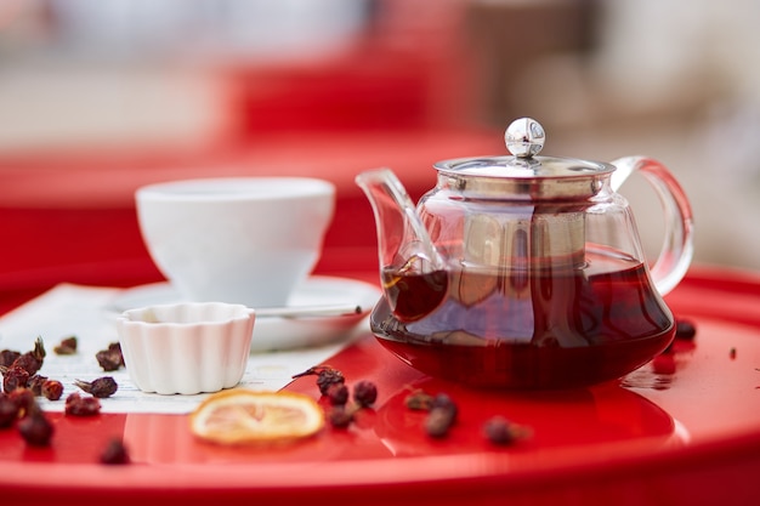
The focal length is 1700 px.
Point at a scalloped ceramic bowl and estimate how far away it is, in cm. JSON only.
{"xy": [186, 346], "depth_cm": 83.1}
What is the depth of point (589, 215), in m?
0.837
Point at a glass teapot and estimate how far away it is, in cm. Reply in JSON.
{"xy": [526, 268], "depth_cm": 80.5}
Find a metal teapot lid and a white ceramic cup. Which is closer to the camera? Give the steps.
Metal teapot lid: at (526, 169), depth ≈ 82.4 cm
White ceramic cup: at (237, 236), depth ≈ 96.6 cm
Compare the depths: 82.4 < 96.6
Answer: metal teapot lid
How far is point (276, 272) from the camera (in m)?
0.989
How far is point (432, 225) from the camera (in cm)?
85.2
